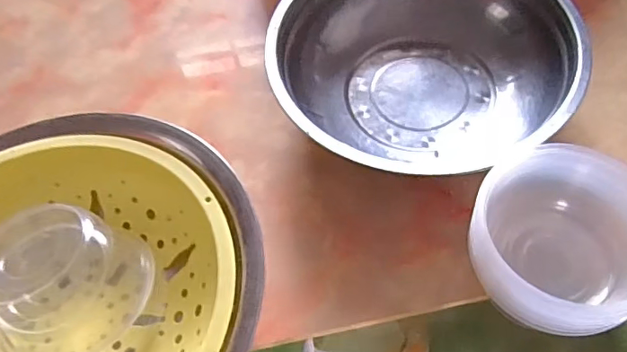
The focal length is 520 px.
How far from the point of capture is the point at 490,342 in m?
0.367

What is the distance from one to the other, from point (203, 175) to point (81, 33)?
0.969ft

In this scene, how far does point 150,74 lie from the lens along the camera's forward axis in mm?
540

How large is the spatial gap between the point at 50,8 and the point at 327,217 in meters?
0.411

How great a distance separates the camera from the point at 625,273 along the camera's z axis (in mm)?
319

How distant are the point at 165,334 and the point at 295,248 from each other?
117 mm

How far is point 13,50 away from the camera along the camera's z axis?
0.575 metres

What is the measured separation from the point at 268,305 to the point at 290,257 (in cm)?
4.4

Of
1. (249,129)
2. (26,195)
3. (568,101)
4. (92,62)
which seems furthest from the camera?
(92,62)

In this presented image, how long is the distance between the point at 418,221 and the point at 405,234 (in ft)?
0.052

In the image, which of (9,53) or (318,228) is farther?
(9,53)

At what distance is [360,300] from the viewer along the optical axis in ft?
1.290

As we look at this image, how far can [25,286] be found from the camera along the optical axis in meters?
0.349

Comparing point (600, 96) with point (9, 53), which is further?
point (9, 53)

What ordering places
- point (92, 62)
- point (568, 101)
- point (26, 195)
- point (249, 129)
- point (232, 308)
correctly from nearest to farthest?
point (232, 308), point (568, 101), point (26, 195), point (249, 129), point (92, 62)

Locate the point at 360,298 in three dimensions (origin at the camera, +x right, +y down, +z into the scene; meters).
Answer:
(0.037, 0.094, 0.394)

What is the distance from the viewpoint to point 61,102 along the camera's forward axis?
53.1 cm

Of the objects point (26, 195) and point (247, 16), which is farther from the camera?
point (247, 16)

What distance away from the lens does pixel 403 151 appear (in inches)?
17.23

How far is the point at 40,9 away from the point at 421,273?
0.511 metres

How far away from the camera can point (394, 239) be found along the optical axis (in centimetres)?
41.7

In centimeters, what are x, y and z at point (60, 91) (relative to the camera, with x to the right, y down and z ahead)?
(-24.8, -8.4, 53.9)

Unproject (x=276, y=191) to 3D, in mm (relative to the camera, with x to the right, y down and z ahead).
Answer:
(-31, 14, 455)
